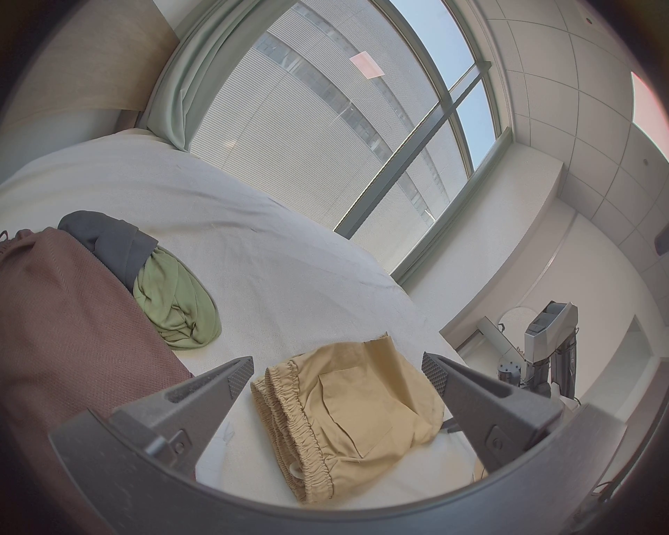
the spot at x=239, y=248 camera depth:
0.390 m
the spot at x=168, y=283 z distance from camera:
0.173 m
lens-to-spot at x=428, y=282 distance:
1.998 m
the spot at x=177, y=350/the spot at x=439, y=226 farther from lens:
the spot at x=439, y=226
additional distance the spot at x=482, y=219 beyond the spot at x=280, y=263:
1.216 m
